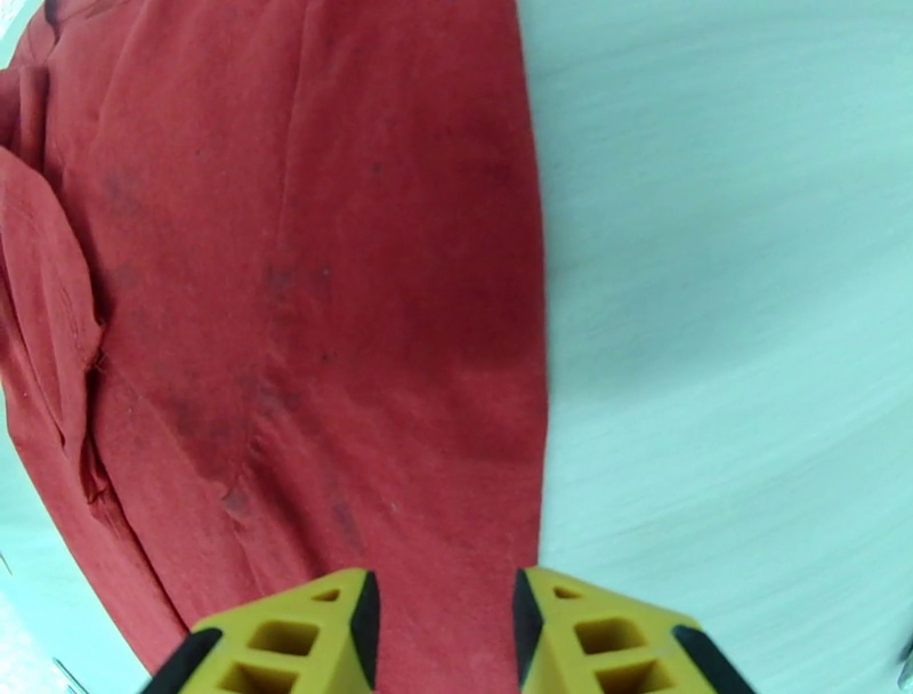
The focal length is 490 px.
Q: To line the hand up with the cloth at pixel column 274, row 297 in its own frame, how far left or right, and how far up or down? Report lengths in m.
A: 0.054 m left, then 0.039 m up
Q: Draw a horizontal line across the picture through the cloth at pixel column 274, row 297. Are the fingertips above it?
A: no
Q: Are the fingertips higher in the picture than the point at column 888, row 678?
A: yes
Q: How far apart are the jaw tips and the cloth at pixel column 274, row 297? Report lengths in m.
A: 0.093 m
